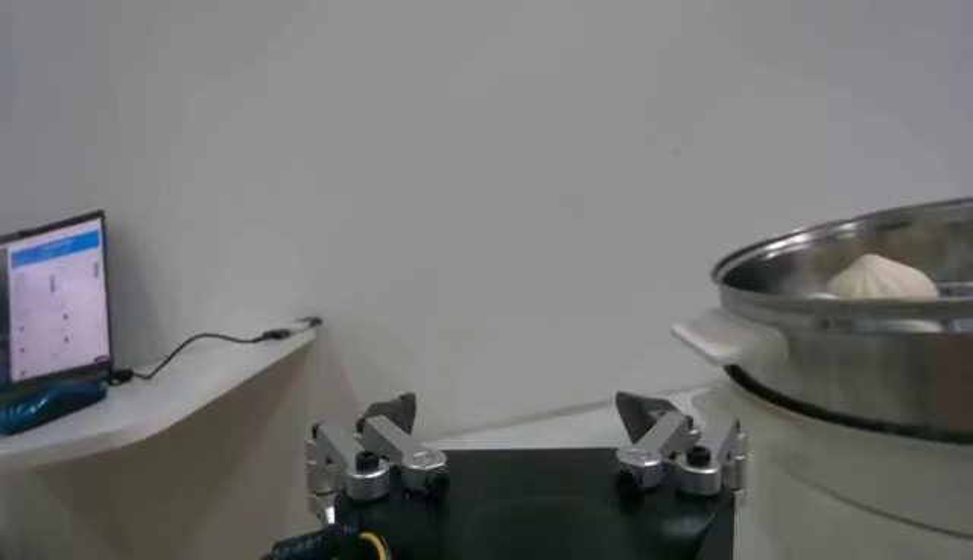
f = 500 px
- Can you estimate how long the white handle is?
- Approximately 0.076 m
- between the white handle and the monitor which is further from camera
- The monitor
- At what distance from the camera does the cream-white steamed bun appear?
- Approximately 0.383 m
